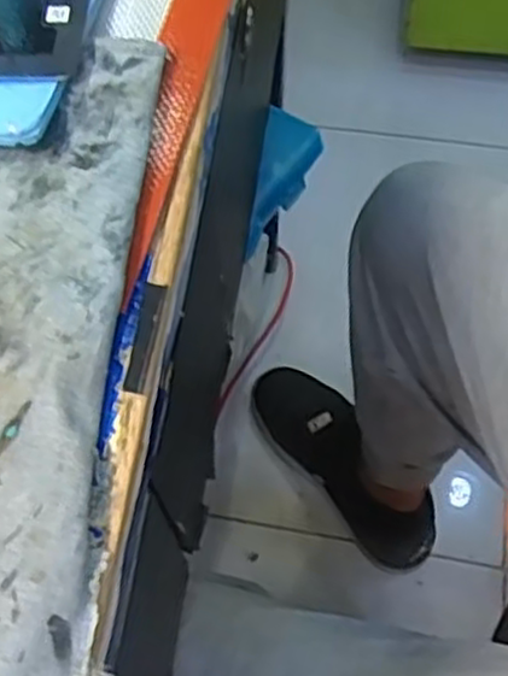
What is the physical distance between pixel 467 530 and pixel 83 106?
85.3 centimetres

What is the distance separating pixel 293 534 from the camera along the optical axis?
105.0cm

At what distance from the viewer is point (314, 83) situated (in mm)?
1283

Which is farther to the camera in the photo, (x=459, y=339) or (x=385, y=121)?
(x=385, y=121)

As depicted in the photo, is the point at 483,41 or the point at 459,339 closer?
the point at 459,339

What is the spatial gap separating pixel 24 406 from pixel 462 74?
1194 millimetres

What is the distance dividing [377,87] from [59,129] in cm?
108.2

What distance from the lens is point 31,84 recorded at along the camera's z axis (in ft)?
0.961

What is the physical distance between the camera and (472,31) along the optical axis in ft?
4.089

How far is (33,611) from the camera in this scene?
0.786 ft

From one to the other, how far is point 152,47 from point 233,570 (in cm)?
81.5

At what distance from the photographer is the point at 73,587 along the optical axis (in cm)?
24.5

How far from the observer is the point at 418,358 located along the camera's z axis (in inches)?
23.37

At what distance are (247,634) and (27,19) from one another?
35.5cm

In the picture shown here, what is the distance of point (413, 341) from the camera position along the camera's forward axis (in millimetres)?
588

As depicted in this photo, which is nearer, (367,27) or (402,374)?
(402,374)

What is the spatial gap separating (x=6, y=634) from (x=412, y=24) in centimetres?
119.3

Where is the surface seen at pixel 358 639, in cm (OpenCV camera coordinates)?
(6.0, 17.2, 49.7)

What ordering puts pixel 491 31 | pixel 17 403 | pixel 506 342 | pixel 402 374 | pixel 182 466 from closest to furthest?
pixel 17 403 < pixel 182 466 < pixel 506 342 < pixel 402 374 < pixel 491 31

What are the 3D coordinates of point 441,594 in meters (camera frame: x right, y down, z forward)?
(0.218, 0.299, 1.016)

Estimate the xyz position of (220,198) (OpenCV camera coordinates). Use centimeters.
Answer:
(-2.3, -9.3, 54.9)

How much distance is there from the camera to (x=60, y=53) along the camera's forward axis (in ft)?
1.003

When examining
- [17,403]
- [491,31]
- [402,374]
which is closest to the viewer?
[17,403]
